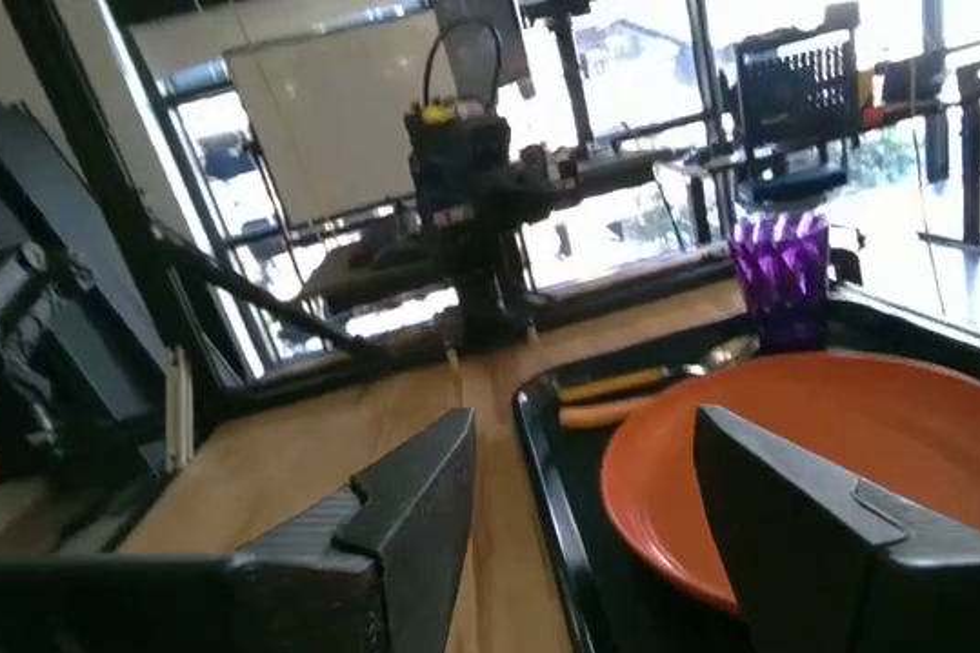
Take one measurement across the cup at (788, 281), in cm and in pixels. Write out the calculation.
Physical size: about 7.9 cm
Endpoints: (739, 281), (826, 281)
Size in pixels = 826 - 739 = 87 px
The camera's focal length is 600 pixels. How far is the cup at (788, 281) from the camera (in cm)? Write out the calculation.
Distance = focal length * physical size / size in pixels = 600 * 7.9 / 87 = 54.5 cm
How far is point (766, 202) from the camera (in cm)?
326.2
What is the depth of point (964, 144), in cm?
284.3
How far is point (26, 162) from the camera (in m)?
2.443
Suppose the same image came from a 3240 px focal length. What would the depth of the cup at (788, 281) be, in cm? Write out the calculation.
Distance = focal length * physical size / size in pixels = 3240 * 7.9 / 87 = 294.2 cm
